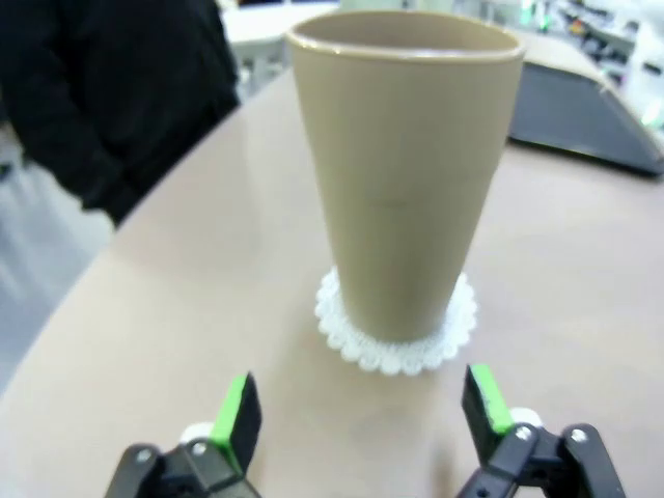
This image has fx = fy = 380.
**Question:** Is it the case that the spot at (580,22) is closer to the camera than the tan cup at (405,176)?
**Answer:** No

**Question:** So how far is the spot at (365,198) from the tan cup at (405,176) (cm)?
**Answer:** Approximately 1.8 cm

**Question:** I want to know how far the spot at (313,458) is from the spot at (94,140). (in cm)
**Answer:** Approximately 51.6 cm

